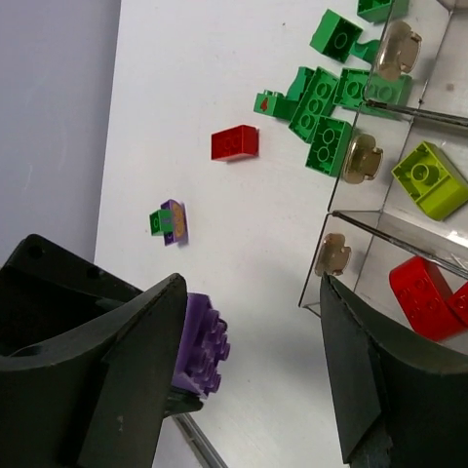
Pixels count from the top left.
Tell me if the purple lego at (205,346) is on the left or right side of the fingertips as seen in the image.
left
Determine if the purple lego at (205,346) sits right or left of the green lego at (334,36) in the picture.
left
How does the purple lego at (205,346) compare with the green lego at (334,36) in distance from the camera? Answer closer or farther.
closer
